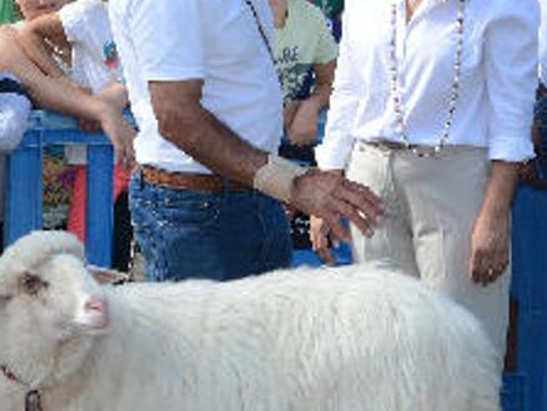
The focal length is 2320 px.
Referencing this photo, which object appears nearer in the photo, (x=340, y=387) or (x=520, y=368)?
(x=340, y=387)

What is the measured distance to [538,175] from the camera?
753 centimetres

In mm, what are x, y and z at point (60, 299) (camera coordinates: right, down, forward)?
(-543, 241, 5911)

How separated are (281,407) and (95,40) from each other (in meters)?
2.02

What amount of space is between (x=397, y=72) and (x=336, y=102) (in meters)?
0.28

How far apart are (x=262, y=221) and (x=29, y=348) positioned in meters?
0.71

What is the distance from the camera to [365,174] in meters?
6.79

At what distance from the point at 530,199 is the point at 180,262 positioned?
184 cm

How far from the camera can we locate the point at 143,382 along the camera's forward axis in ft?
19.6

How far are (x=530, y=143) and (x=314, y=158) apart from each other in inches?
45.5

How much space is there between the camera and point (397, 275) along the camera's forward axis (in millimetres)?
6187

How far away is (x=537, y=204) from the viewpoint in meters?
7.60

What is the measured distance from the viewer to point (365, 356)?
237 inches

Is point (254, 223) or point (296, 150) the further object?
point (296, 150)

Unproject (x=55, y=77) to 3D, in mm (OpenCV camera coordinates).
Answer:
(-718, -423, 7624)

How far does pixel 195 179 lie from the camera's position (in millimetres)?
5999

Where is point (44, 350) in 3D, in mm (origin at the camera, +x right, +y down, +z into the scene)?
(-592, 374, 5980)

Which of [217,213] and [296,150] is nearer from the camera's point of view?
[217,213]

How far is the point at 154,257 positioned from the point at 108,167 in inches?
40.9

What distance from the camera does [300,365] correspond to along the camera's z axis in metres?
6.04

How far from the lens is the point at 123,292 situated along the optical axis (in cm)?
607
